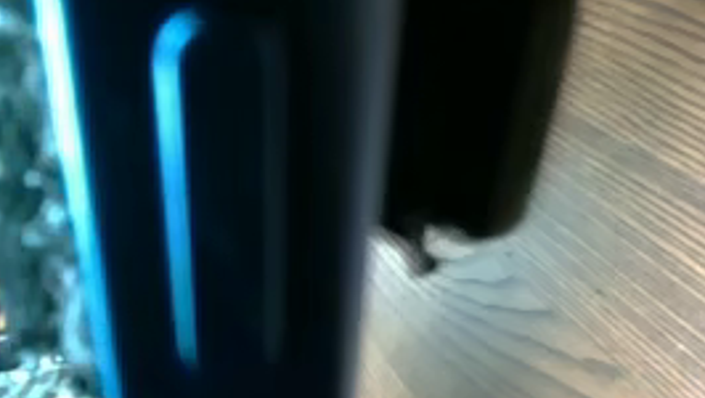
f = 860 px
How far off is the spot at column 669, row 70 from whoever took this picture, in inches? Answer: 13.6
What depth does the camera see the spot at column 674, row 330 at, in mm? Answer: 348
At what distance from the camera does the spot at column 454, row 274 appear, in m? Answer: 0.489
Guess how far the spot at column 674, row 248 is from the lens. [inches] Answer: 13.6
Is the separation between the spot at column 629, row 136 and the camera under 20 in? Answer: yes
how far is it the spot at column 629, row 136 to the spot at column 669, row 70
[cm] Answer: 3.2
